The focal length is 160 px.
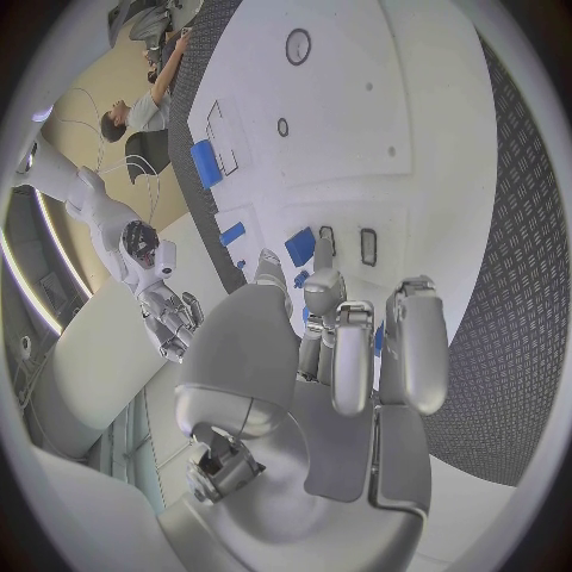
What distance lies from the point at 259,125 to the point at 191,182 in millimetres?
365

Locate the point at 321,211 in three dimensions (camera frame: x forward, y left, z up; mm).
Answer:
(120, -25, 49)

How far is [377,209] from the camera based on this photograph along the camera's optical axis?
0.282ft

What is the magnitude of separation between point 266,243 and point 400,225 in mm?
164

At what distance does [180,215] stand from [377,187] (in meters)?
1.566

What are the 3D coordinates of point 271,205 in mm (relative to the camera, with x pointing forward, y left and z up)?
(165, 19, 73)

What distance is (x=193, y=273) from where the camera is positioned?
140.6cm

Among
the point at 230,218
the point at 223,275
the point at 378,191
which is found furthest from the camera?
the point at 223,275

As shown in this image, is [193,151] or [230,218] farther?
[230,218]

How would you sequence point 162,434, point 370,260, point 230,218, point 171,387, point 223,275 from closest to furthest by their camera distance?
point 370,260 → point 230,218 → point 223,275 → point 162,434 → point 171,387

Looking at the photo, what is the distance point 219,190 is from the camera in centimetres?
24.2

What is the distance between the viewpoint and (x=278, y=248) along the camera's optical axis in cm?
19.5

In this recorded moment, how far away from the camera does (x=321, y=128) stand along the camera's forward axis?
0.265 feet

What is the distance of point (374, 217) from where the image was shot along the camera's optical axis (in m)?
0.090

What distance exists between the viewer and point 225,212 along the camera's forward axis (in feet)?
0.798

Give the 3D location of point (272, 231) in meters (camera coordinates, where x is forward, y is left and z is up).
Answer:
(0.187, 0.020, 0.056)

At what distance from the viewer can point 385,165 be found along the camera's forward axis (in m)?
0.067

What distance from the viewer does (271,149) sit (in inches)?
4.73

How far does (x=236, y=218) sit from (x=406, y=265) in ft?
0.715

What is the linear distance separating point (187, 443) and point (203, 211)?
120.9 centimetres

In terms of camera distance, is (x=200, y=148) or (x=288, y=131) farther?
(x=200, y=148)

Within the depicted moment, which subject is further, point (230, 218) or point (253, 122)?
point (230, 218)

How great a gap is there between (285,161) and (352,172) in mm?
58
